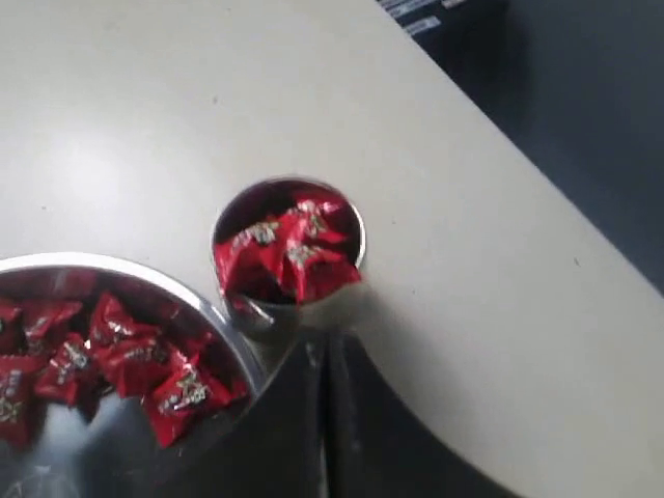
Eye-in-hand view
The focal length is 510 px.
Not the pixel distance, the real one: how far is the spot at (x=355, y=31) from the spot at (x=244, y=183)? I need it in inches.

~6.3 in

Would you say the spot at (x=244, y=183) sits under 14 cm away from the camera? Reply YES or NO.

NO

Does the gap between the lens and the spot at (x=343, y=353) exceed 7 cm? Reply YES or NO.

YES

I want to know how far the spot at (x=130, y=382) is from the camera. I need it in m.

Somewhere near 0.238 m.

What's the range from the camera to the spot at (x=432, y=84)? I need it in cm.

Maybe 36.3 cm.

